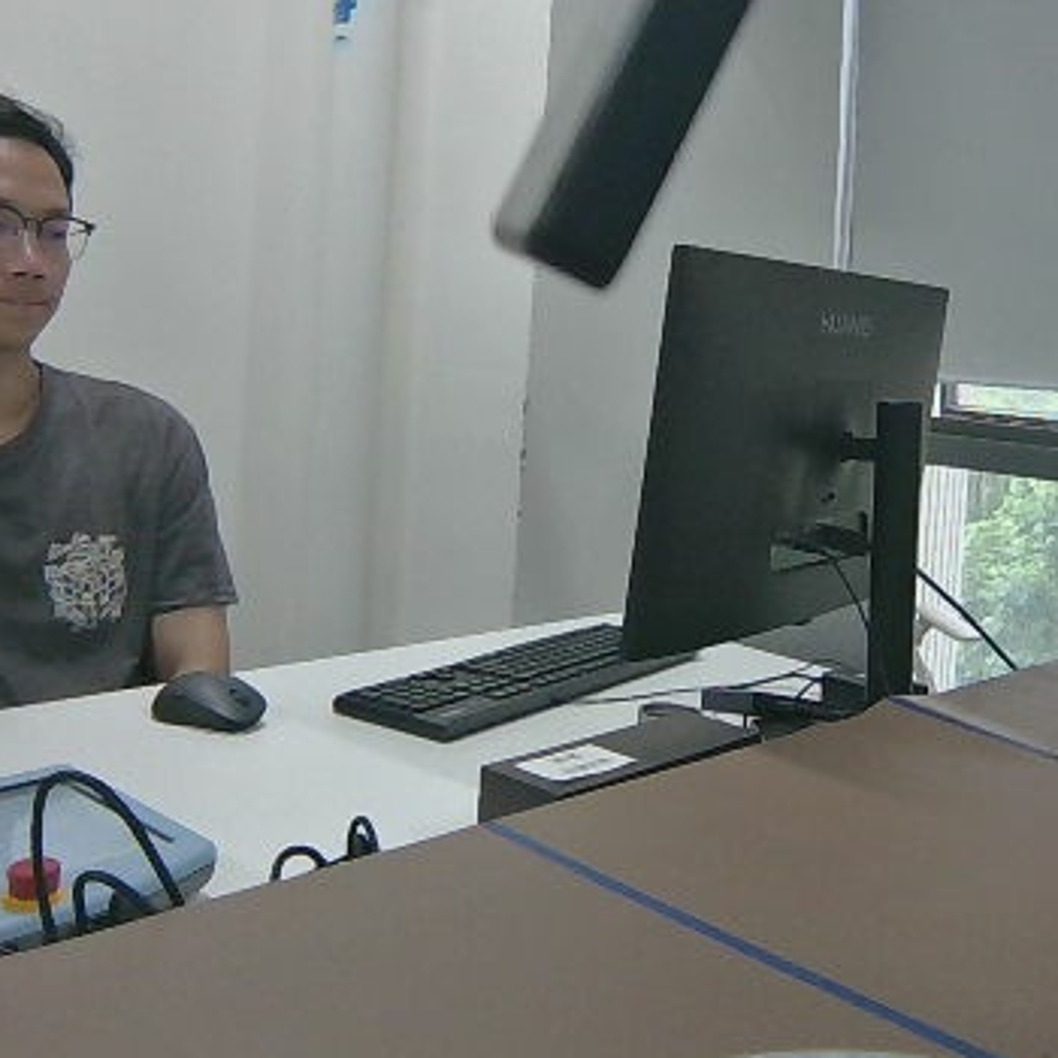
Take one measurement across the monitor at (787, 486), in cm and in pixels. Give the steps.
True span ~ 31.4 cm
Opposite edges: (769, 629), (816, 269)
Span in the image = sqrt((816 - 769)**2 + (629 - 269)**2) = 363 px
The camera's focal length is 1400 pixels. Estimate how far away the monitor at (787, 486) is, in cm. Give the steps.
Depth = focal length * true span / span in the image = 1400 * 31.4 / 363 = 121.1 cm
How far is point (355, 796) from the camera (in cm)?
110.1
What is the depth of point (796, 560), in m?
1.241
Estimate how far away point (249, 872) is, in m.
0.945
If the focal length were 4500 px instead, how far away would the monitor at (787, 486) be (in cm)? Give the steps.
Depth = focal length * true span / span in the image = 4500 * 31.4 / 363 = 389.3 cm
